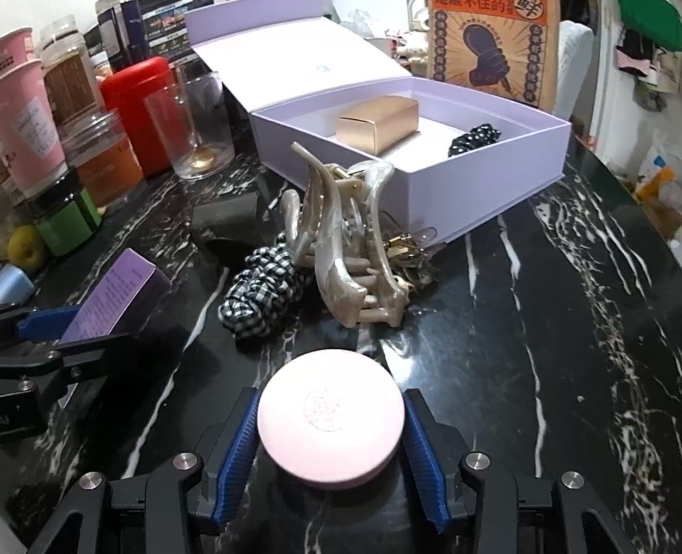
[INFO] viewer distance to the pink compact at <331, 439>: 9.5cm
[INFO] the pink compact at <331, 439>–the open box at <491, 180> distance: 18.8cm
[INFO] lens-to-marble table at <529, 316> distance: 15.9cm
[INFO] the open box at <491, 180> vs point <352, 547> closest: point <352, 547>
